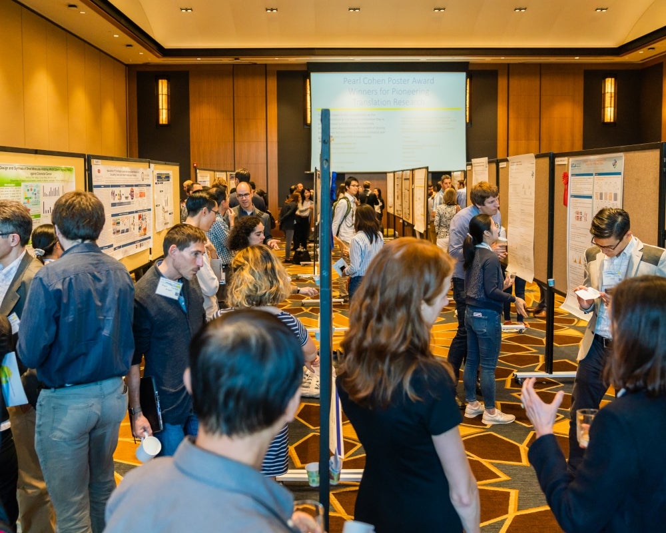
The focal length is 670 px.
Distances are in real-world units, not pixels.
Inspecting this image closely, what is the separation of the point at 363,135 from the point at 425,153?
165cm

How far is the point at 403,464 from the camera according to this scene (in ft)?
5.38

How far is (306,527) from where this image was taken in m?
1.09

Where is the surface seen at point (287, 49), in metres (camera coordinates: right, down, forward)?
(-1.07, -5.11, 15.84)

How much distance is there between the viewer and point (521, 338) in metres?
6.80

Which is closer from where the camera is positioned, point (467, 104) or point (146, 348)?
point (146, 348)

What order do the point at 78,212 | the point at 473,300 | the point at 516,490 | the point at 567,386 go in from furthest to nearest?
the point at 567,386 → the point at 473,300 → the point at 516,490 → the point at 78,212

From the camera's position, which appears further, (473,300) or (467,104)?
(467,104)

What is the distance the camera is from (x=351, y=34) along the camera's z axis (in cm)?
1578

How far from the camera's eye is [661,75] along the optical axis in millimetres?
16688

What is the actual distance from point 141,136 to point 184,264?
15.6 m

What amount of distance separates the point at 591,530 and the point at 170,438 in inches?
72.4

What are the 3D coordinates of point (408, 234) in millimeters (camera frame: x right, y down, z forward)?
(1805, -771, 16062)

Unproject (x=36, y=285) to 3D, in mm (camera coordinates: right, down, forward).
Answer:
(-1028, 66, 2336)

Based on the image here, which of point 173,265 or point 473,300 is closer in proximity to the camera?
point 173,265

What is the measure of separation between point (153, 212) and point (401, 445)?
4.37 meters

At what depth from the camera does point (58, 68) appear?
12.8m

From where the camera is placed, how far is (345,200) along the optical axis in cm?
870

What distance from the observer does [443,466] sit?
1615 millimetres

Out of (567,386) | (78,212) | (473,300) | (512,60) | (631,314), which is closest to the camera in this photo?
(631,314)

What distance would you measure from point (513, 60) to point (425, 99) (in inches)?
92.2

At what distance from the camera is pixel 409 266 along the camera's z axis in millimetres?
1642

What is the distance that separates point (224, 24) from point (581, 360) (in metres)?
13.5
